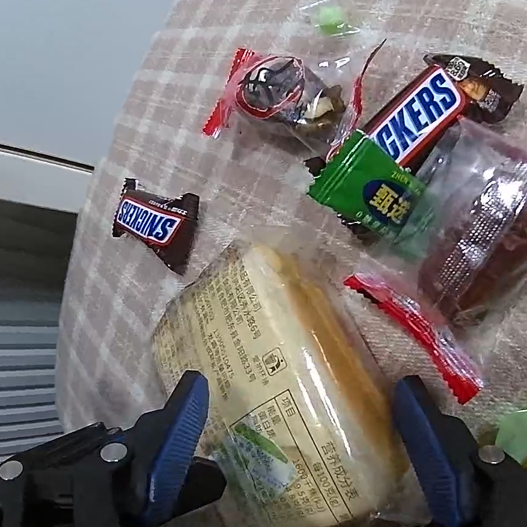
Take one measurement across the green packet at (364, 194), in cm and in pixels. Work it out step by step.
Actual size ≈ 2.3 cm
Endpoints: (346, 218), (393, 160)
Size in the image = √((393 − 346)² + (218 − 160)²) = 75 px
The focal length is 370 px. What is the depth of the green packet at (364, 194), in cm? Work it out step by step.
Distance from the camera = focal length × actual size / size in the image = 370 × 2.3 / 75 = 11.3 cm
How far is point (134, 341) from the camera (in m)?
0.21
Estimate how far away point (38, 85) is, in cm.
20.9
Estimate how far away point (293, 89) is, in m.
0.13
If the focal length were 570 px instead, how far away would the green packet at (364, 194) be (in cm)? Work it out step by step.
Distance from the camera = focal length × actual size / size in the image = 570 × 2.3 / 75 = 17.5 cm
